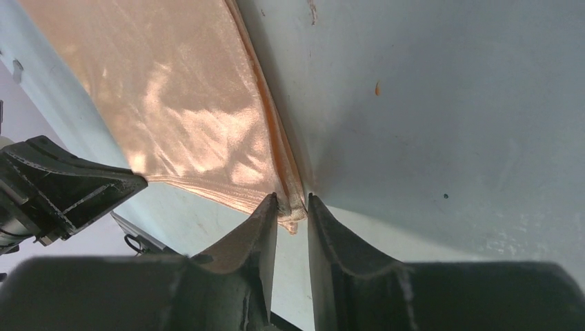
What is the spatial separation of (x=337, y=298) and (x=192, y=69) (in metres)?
0.146

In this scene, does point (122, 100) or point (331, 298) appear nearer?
point (331, 298)

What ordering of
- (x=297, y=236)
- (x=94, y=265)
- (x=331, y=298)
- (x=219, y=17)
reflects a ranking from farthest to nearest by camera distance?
(x=297, y=236)
(x=219, y=17)
(x=331, y=298)
(x=94, y=265)

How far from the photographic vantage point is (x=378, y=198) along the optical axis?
0.125 meters

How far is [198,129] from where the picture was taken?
190 mm

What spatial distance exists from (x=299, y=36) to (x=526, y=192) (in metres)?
0.088

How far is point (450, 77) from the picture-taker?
82 mm

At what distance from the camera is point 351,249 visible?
80 millimetres

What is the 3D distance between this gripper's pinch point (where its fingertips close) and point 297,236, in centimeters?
5.0

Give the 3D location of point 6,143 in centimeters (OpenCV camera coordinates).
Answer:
(-30.1, -2.3, 30.8)

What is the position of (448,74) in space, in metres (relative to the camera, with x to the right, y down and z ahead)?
(0.042, -0.025, 0.082)

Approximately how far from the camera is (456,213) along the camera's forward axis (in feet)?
0.342

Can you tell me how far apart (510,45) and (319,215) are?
7.6cm

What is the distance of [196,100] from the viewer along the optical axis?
0.565 feet

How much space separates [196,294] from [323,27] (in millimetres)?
90

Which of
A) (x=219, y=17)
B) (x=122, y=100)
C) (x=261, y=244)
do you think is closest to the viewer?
(x=261, y=244)

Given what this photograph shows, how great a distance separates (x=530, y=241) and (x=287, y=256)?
15.4 centimetres

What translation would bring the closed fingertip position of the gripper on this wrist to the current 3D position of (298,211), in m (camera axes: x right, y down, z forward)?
(0.003, 0.008, 0.012)

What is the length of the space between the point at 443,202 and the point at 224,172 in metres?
0.134

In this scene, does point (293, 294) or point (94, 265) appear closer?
point (94, 265)

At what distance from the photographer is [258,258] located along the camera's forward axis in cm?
7.4

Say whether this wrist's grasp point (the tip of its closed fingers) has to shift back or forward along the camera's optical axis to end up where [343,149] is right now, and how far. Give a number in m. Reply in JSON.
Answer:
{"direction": "back", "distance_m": 0.027}

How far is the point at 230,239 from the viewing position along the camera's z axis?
8.9 centimetres

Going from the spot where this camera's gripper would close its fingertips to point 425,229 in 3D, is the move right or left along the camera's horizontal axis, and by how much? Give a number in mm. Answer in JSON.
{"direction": "right", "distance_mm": 53}

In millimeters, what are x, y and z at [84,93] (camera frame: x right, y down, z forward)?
(-236, -81, 330)

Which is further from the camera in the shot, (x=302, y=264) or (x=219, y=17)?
(x=302, y=264)

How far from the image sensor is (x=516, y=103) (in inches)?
2.95
